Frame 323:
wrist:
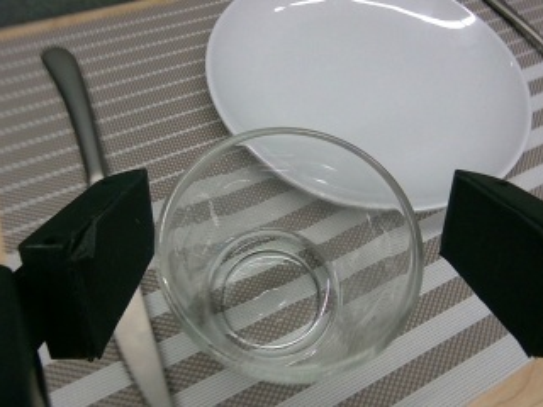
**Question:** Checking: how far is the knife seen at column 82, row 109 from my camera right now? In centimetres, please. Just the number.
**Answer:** 20.8

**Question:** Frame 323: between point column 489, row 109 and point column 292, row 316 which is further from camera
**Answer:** point column 489, row 109

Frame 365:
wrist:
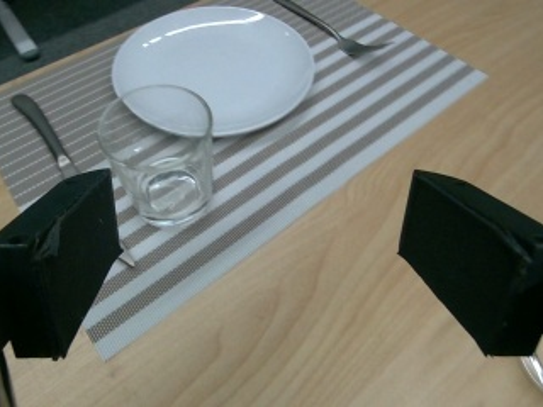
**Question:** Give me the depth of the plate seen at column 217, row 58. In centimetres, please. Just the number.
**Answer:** 38.5

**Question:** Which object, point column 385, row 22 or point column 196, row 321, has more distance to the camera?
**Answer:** point column 385, row 22

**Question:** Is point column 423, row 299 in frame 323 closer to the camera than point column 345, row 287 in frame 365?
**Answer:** yep

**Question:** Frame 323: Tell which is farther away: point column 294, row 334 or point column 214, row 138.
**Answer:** point column 214, row 138

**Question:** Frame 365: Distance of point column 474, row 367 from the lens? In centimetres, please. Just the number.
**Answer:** 24.7

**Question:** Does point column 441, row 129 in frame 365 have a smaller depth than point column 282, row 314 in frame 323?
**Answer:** nope

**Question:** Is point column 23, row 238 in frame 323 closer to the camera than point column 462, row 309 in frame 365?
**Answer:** nope

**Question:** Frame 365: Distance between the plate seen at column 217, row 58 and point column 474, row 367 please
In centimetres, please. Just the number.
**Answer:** 34.7

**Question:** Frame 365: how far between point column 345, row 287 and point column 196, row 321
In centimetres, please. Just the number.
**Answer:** 10.8

